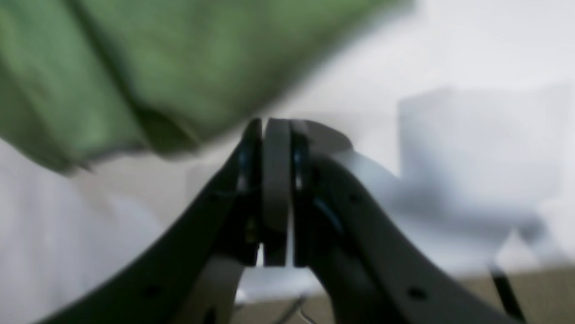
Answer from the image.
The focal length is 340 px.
### Depth of the point at x=402, y=91 from the viewer?
About 106 mm.

### Order the point at x=220, y=182 and the point at x=125, y=212 by distance to the camera: which is closest?
The point at x=220, y=182 is the nearer one.

### Which of these is closer to the viewer: the point at x=464, y=129 or the point at x=287, y=285?
The point at x=464, y=129, I think.

### So how far away from us is the point at x=123, y=218 in this picture?
It's about 153 mm away.

### Any idea how far the point at x=125, y=212 is from the point at x=220, y=182?
Around 86 mm.

### Distance of the point at x=499, y=209 from the lens?
110 mm from the camera.

### Between the point at x=464, y=129 and the point at x=499, y=209, how far is it?
I get 29 mm.

